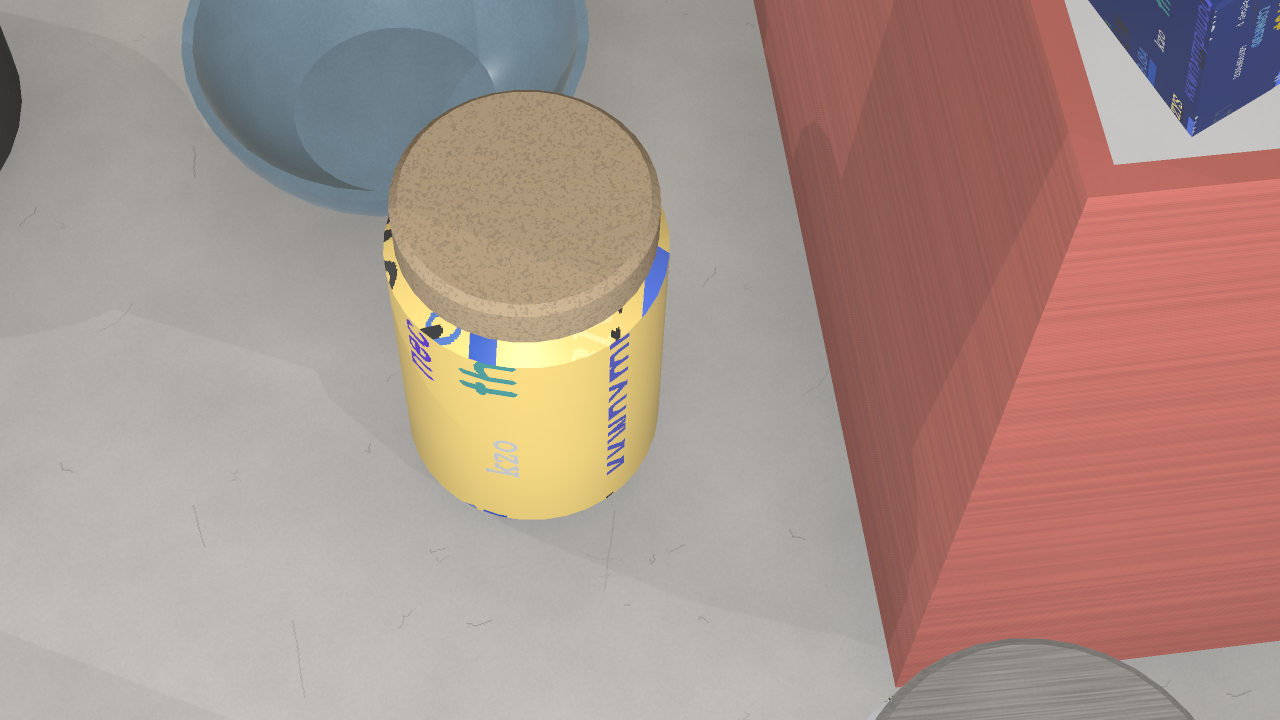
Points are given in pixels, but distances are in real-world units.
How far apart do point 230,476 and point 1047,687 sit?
0.242m

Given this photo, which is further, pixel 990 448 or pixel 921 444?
pixel 921 444

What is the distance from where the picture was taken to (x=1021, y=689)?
375 mm

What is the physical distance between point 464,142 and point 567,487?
9.8 cm

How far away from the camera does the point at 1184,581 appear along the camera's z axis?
469mm

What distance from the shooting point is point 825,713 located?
19.80 inches

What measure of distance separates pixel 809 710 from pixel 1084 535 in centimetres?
9.9

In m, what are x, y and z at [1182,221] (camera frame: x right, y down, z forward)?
(0.087, -0.022, 0.325)

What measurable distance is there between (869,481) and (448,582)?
11.0 cm

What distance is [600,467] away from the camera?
0.505 meters

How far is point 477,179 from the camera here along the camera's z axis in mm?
450

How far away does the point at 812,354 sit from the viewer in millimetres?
553

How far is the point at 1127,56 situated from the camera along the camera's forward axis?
1.544ft

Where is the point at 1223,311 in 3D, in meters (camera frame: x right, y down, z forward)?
(0.102, -0.008, 0.354)

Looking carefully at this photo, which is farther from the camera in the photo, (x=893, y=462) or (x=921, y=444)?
(x=893, y=462)

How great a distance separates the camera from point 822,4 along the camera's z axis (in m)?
0.508

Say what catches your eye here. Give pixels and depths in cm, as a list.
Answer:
- jar (528, 300): 43.5 cm

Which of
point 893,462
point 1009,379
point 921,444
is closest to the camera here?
point 1009,379
